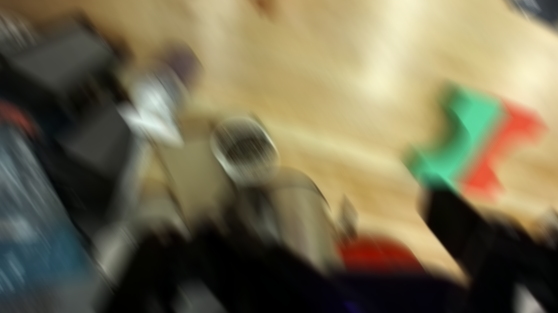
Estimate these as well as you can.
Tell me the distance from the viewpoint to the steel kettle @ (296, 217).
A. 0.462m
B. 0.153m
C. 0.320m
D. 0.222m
A. 0.462m

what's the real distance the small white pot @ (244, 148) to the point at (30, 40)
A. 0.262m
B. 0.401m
A. 0.262m

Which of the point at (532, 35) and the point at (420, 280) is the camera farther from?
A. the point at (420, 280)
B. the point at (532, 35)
B. the point at (532, 35)

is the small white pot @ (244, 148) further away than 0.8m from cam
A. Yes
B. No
B. No

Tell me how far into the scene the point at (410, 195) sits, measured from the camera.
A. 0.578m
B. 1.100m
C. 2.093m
A. 0.578m

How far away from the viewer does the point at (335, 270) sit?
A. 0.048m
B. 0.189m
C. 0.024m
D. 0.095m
D. 0.095m

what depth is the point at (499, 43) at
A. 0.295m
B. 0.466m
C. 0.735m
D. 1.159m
B. 0.466m

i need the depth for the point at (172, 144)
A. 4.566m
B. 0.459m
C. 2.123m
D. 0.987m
B. 0.459m

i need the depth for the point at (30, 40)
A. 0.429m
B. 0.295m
B. 0.295m

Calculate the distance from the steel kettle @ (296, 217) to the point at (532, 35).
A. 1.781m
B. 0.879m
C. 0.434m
C. 0.434m

